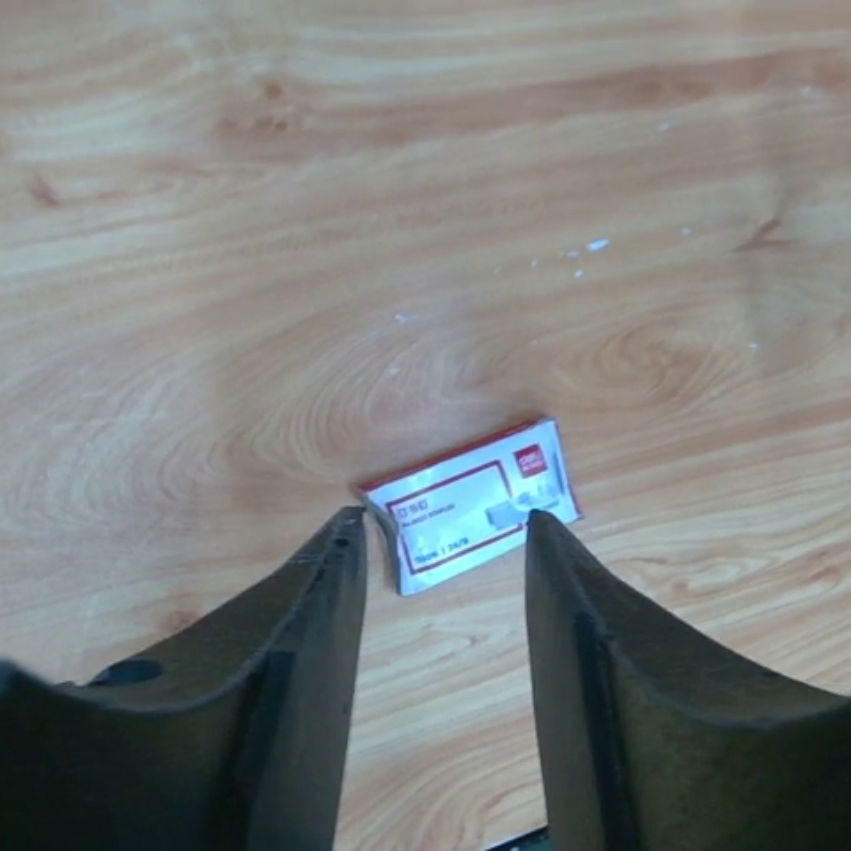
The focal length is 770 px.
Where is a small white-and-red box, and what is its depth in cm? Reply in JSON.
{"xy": [470, 502], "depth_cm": 26.5}
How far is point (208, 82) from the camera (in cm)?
24.3
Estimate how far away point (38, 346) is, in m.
0.233
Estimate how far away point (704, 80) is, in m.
0.295
